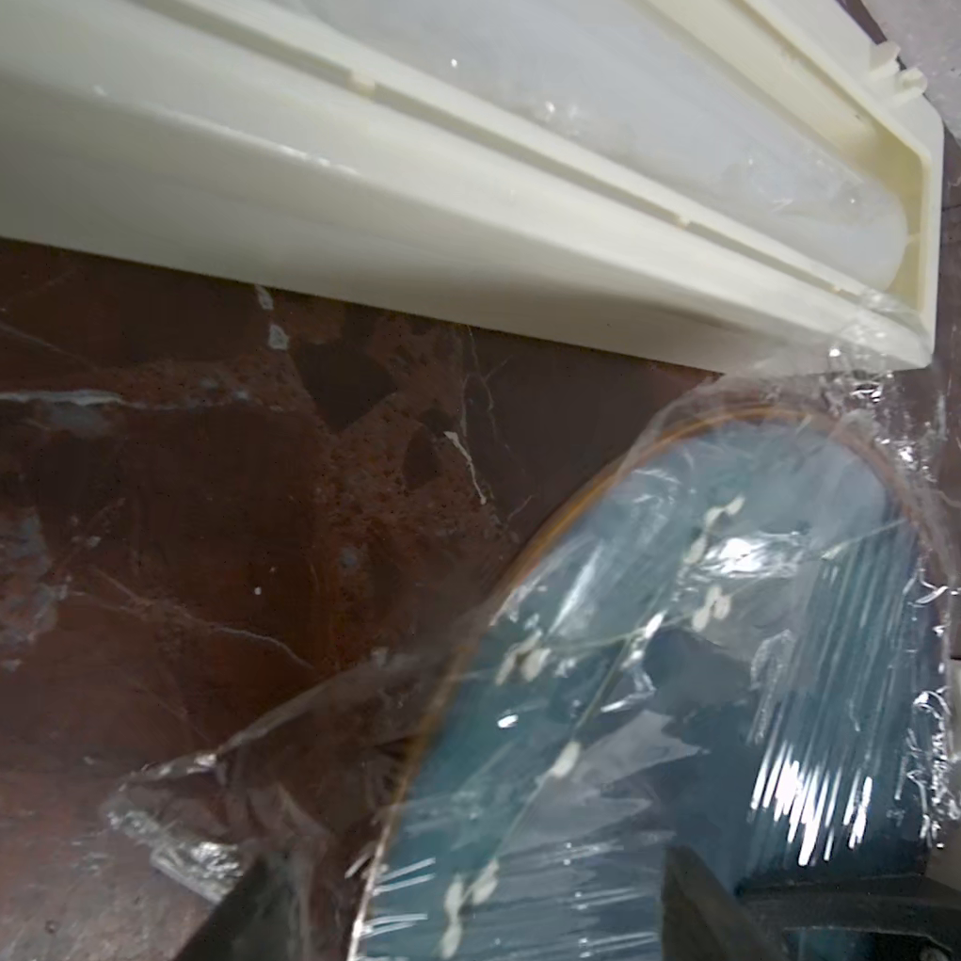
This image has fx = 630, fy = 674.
How far is the plastic wrap at (526, 35) from my fingertips?
Around 13.7cm, I'd say.
